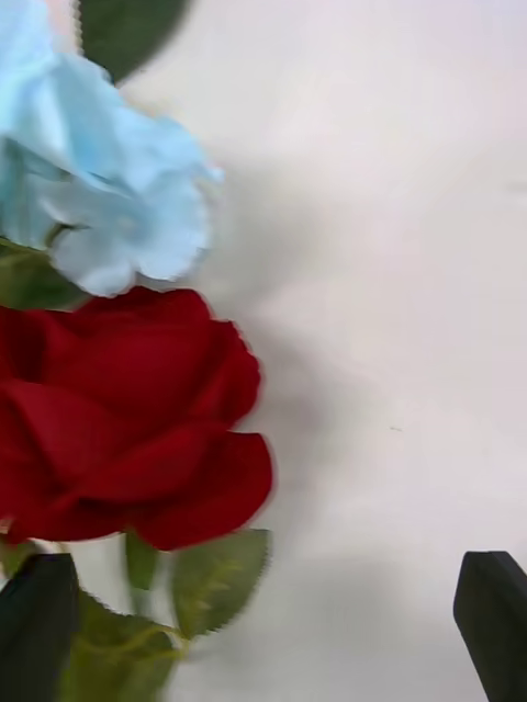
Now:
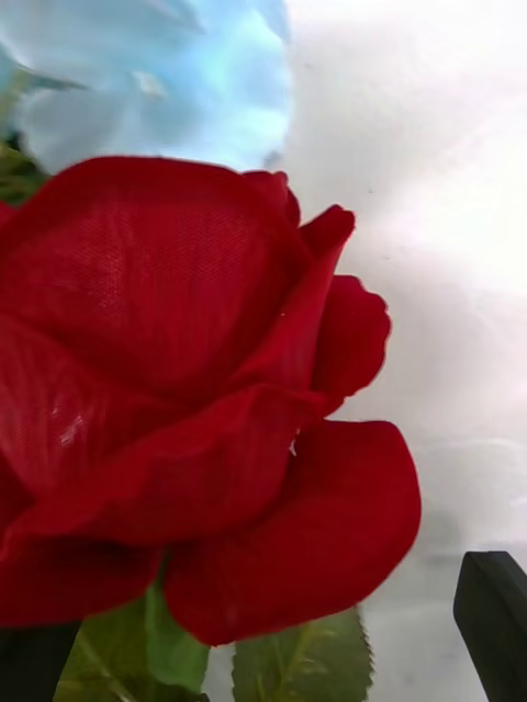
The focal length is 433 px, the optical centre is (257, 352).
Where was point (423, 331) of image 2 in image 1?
[288, 384]
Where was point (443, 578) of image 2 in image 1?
[280, 549]
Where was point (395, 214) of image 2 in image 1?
[280, 304]
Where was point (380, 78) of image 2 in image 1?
[283, 212]
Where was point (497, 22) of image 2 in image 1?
[359, 188]
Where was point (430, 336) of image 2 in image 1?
[292, 388]
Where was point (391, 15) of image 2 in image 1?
[294, 172]
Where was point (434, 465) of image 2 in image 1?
[284, 474]
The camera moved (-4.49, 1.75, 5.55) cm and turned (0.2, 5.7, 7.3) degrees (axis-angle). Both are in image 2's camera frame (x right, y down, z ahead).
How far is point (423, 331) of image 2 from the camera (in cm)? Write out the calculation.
Match in image 1: (288, 384)
Lens distortion: small
Corrected for the turn = (288, 384) rotated by (-0.2, -5.7, -7.3) degrees = (249, 384)
Parallax in x = 249 - 423 = -174 px
Pixels from centre = 249 - 257 = -8 px
Depth = (focal length × move right - pixels from centre × move ahead) / parallax = (433 × (-4.49) - (-8) × 5.55) / (-174) = (-1944.17 - (-44.4)) / (-174) = -1899.77 / (-174) = 10.9 cm
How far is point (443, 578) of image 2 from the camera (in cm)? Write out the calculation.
Match in image 1: (280, 549)
Lens distortion: small
Corrected for the turn = (280, 549) rotated by (-0.2, -5.7, -7.3) degrees = (262, 548)
Parallax in x = 262 - 443 = -181 px
Pixels from centre = 262 - 257 = 5 px
Depth = (focal length × move right - pixels from centre × move ahead) / parallax = (433 × (-4.49) - 5 × 5.55) / (-181) = (-1944.17 - 27.75) / (-181) = -1971.92 / (-181) = 10.9 cm
